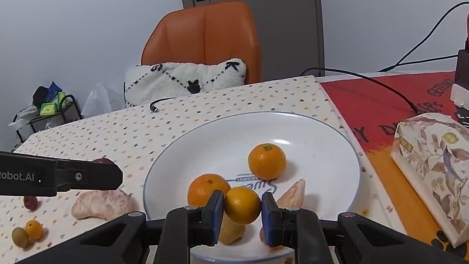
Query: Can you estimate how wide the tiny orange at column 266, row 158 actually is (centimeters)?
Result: around 3.8 centimeters
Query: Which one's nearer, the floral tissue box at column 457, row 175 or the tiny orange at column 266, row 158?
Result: the floral tissue box
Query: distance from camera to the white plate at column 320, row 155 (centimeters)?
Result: around 26.6 centimeters
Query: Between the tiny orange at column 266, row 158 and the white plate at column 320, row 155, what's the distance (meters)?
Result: around 0.060 meters
